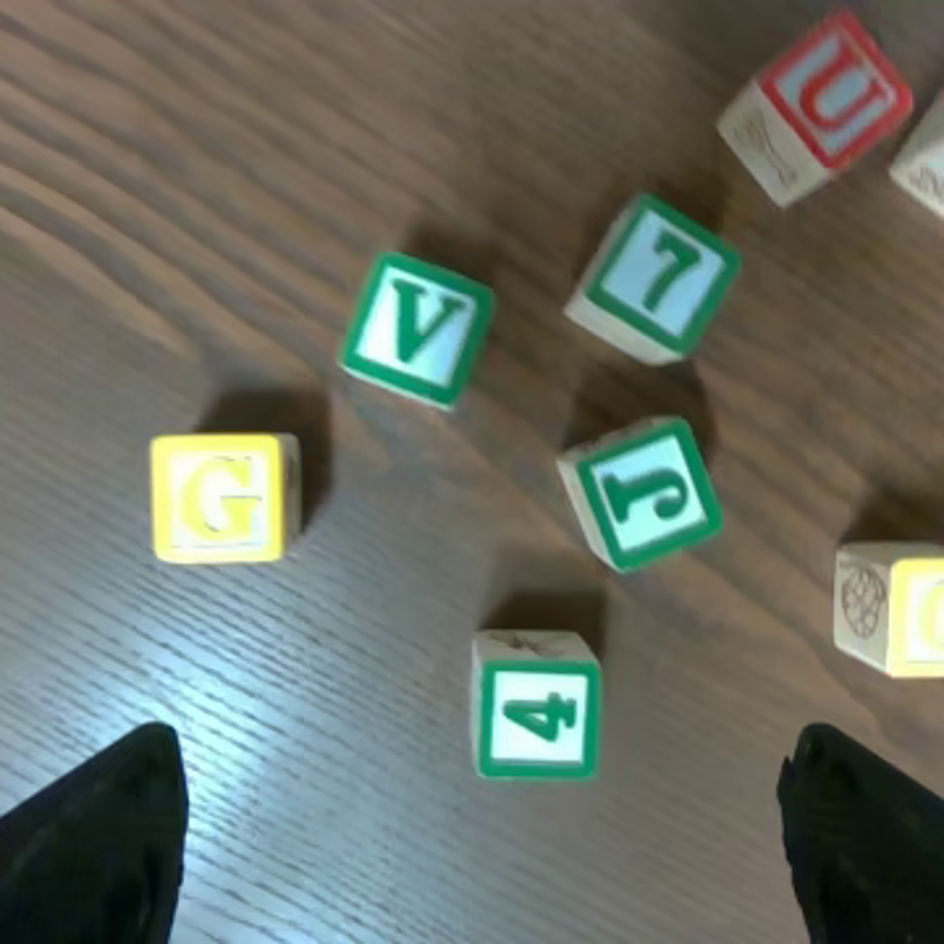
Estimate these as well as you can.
<question>Suppose a pointer is wrongly resting on the yellow block at (218, 473) instead of the green-lettered cube at (428, 310). To fix it, should it slide right or left in the picture?</question>
<answer>right</answer>
<question>Which side of the green-lettered block at (638, 483) is the inner side, facing the yellow block at (218, 473), in the image, left or right?</question>
<answer>left</answer>
<question>Trimming the image upward from its lower edge, which of the green-lettered cube at (428, 310) or the green-lettered block at (638, 483) is the first to be trimmed off?</question>
<answer>the green-lettered block</answer>
<question>In a vertically flipped version of this photo, is the green-lettered block at (638, 483) on the left or right?</question>
<answer>right</answer>
